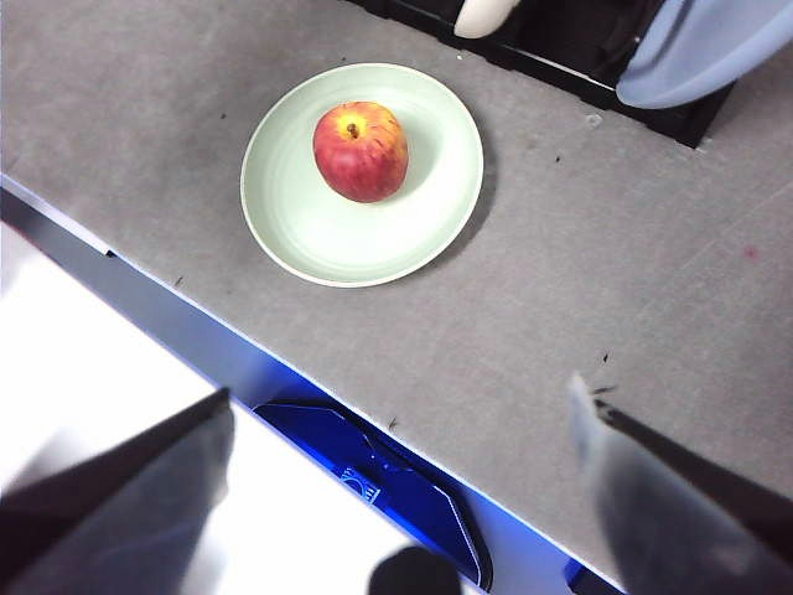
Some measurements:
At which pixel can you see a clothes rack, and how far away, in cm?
can't see any clothes rack
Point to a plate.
column 310, row 231
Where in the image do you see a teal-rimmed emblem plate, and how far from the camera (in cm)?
no teal-rimmed emblem plate in this image
